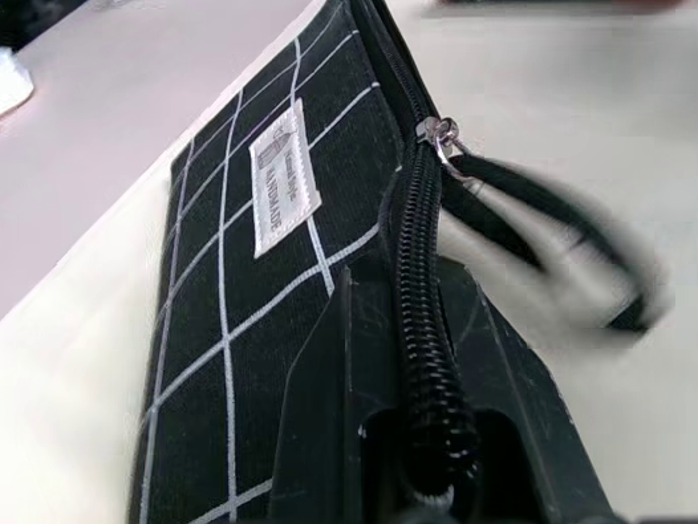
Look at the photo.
nearer the camera? the white label at (283, 174) or the spot at (354, 344)
spot at (354, 344)
Compare the depth of the spot at (47, 317) and the zip slider at (435, 131). Which is farther?
spot at (47, 317)
In this picture, how far from the camera is the spot at (534, 402)? Report lengths in centimeters. No need to be exact.
6
Quick check: how far is the zip slider at (435, 131) from the white label at (283, 174)? Report lengths in centimeters. No need to be exact.
6
